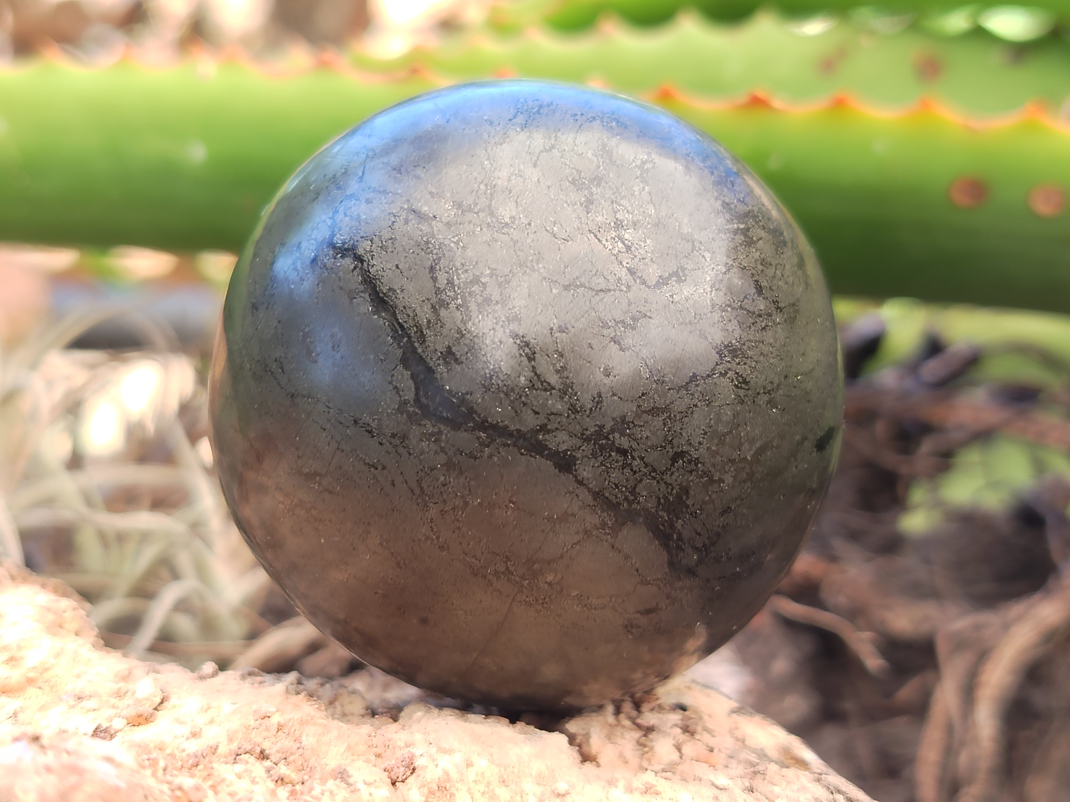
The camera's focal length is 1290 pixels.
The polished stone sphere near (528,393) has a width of 5.4 centimeters.
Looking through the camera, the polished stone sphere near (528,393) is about 10.7 centimeters away.
